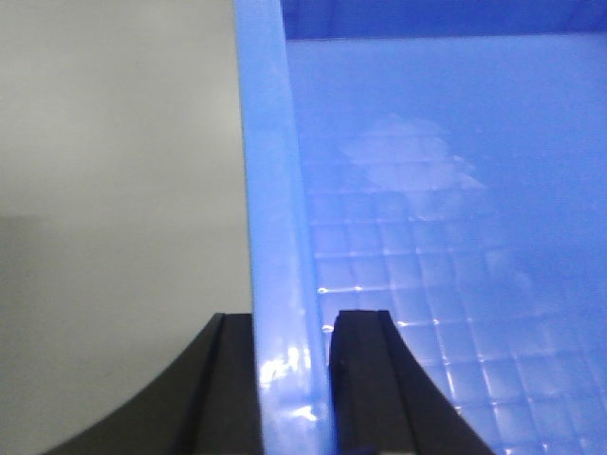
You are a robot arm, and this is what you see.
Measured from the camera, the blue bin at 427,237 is 274 millimetres away.
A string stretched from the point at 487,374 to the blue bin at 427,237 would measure 79 millimetres.
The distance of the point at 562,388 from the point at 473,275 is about 86 millimetres.
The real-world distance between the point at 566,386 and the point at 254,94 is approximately 250 millimetres.
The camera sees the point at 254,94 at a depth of 131 millimetres.
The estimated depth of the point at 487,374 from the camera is 247 millimetres.
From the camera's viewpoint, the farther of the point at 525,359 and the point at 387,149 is the point at 387,149.
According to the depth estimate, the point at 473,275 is 250 millimetres from the camera.
